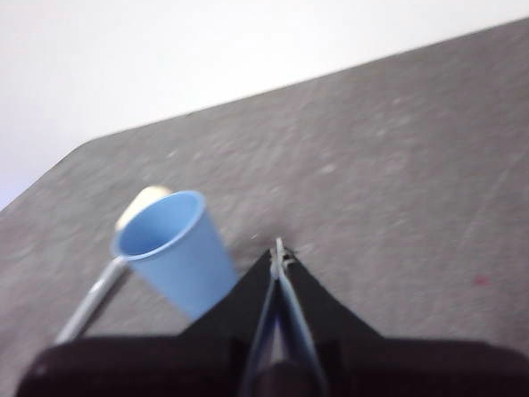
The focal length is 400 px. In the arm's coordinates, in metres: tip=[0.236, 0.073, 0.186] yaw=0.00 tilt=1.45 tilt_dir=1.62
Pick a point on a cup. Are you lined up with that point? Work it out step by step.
Cup: pixel (175, 247)
Going straight down, the gripper lands: below the image
Offset right in the image ≈ -0.110 m
Offset up in the image ≈ 0.141 m
Image right, in the arm's axes = (cos(yaw), sin(yaw)) = (cos(0.00), sin(0.00)) = (1.000, 0.000)
Image up, in the arm's axes = (-sin(yaw), cos(yaw)) = (0.000, 1.000)
Move = offset right * image right + offset up * image up = -0.110 * (1.000, 0.000) + 0.141 * (0.000, 1.000) = (-0.110, 0.141) m
New position = tip + move = (0.236, 0.073) + (-0.110, 0.141) = (0.126, 0.214) m
Length of the move = sqrt((-0.110)^2 + 0.141^2) = 0.179 m
Lined up (within 0.02 m)? 0.179 >= 0.02, so no
